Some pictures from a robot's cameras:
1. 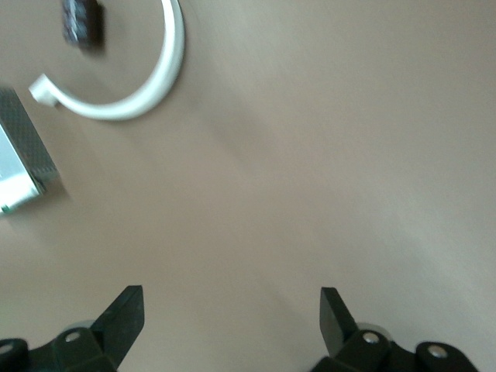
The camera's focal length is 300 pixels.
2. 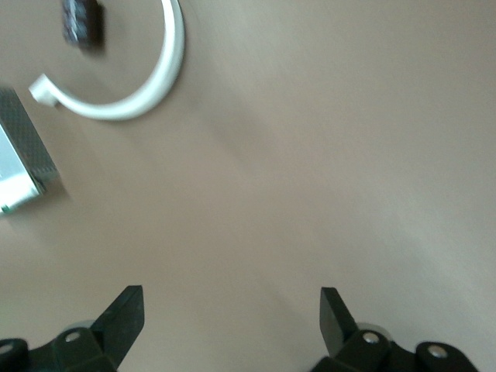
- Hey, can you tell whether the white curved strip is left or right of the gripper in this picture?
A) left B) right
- A
